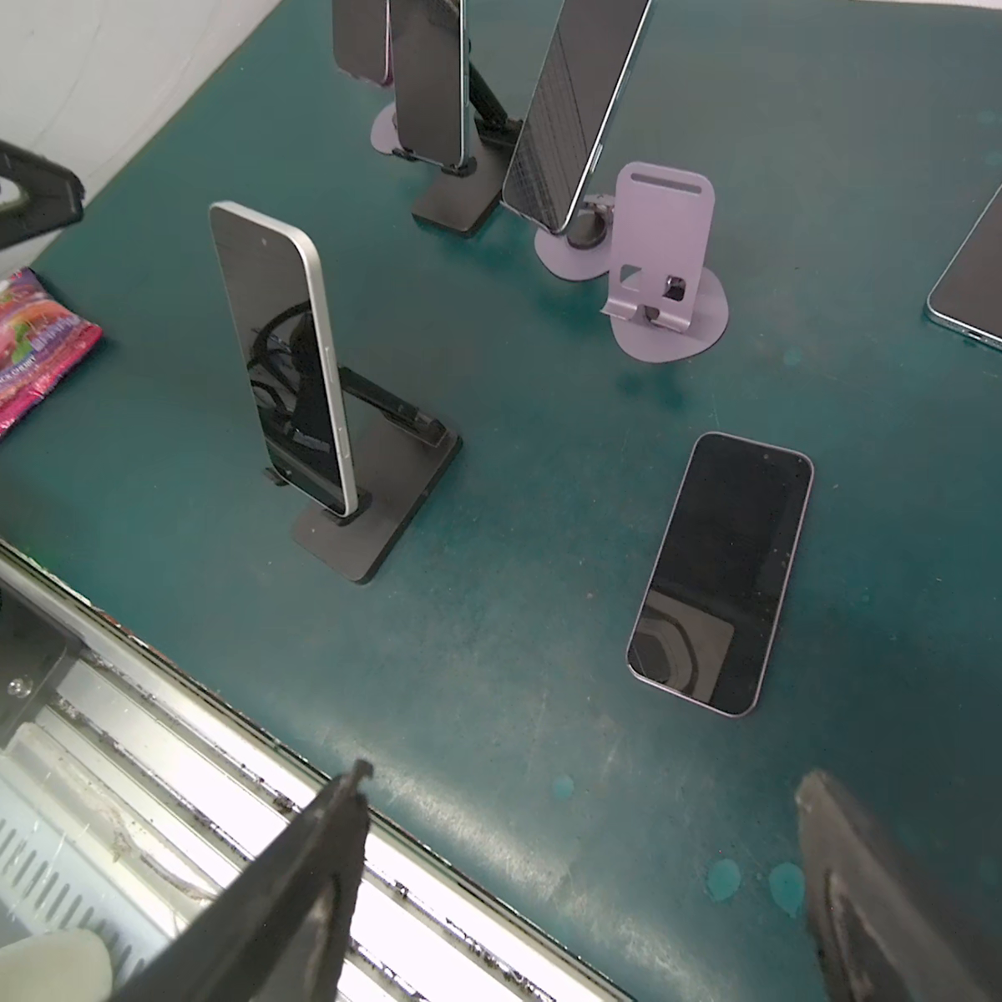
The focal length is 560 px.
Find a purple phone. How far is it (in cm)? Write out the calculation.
Location: (721, 571)
Opposite edges: (686, 698), (757, 442)
Apparent size = √((757 − 686)² + (698 − 442)²) = 266 px
Actual size ≈ 14.6 cm
Distance from the camera = focal length × actual size / apparent size = 560 × 14.6 / 266 = 30.7 cm
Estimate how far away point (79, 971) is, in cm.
27.9
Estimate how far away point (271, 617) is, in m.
0.361
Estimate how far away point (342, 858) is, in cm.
8.5
